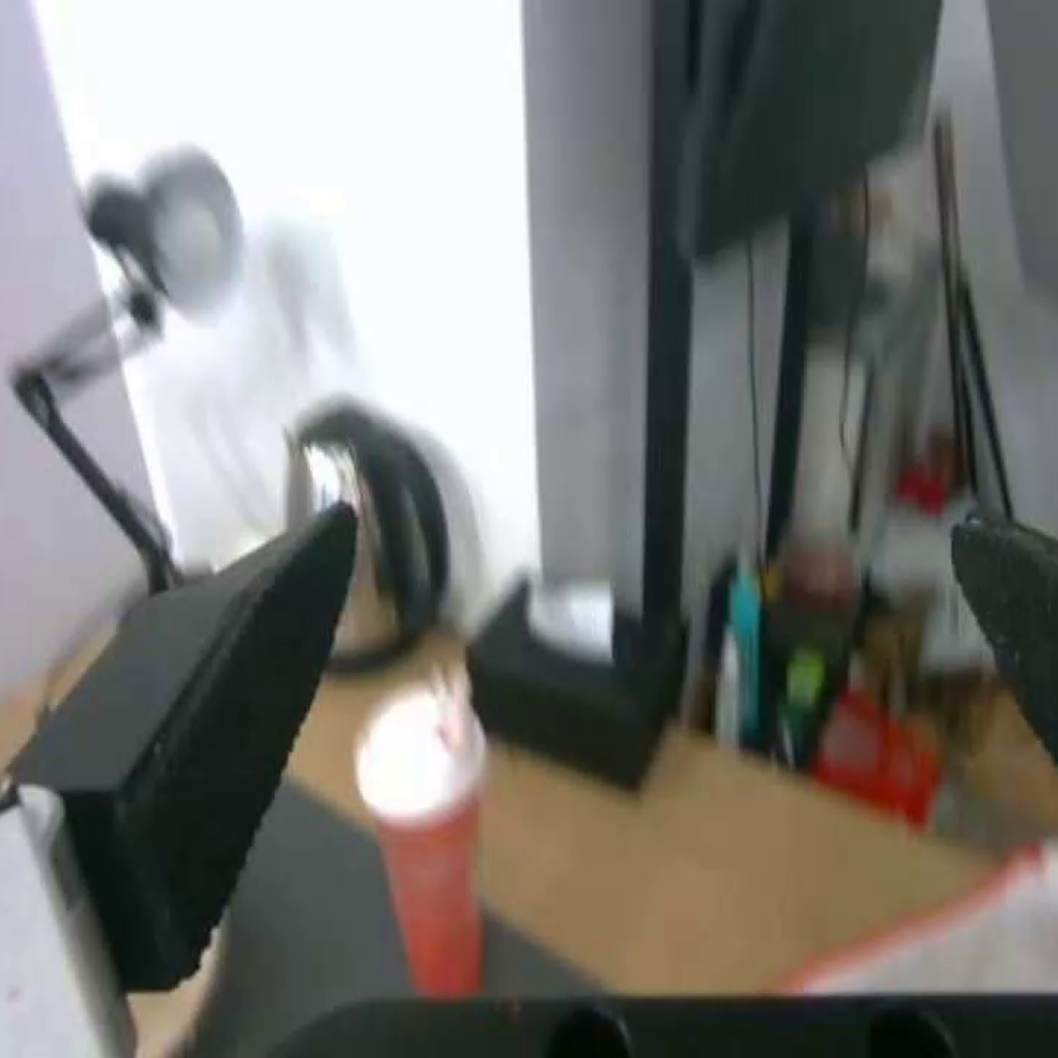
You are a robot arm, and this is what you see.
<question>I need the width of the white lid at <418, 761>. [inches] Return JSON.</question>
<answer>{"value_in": 4}</answer>
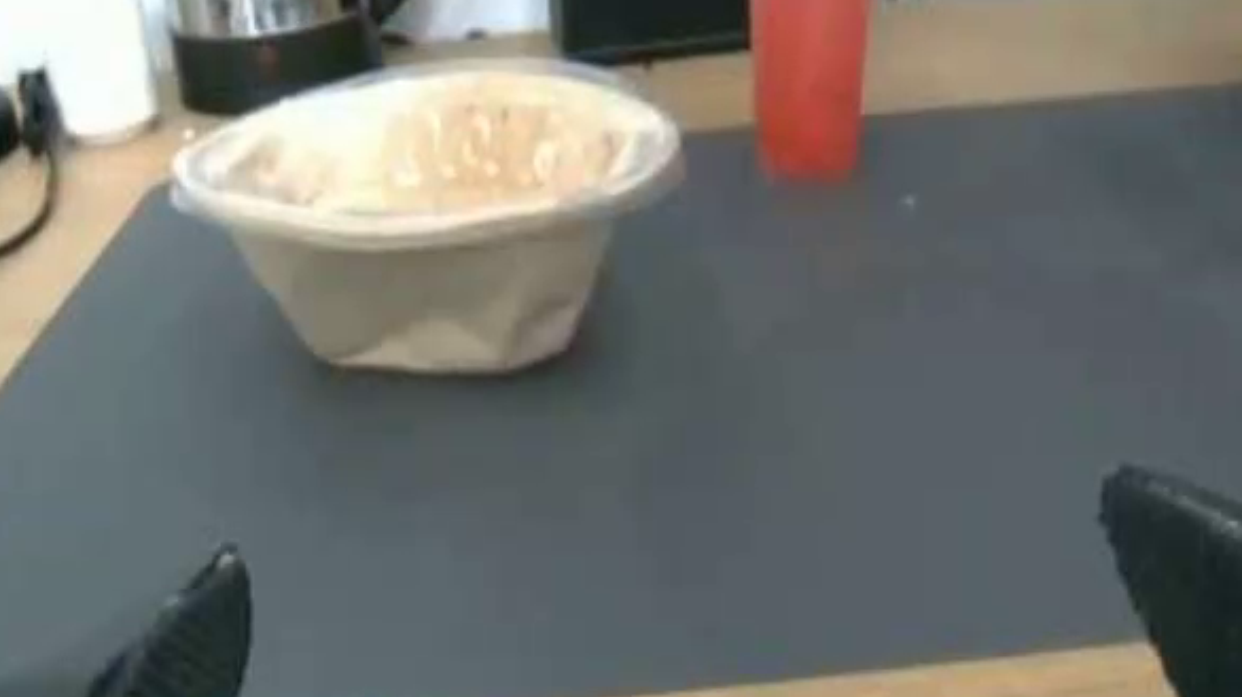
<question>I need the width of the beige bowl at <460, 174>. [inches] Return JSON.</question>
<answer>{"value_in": 6}</answer>
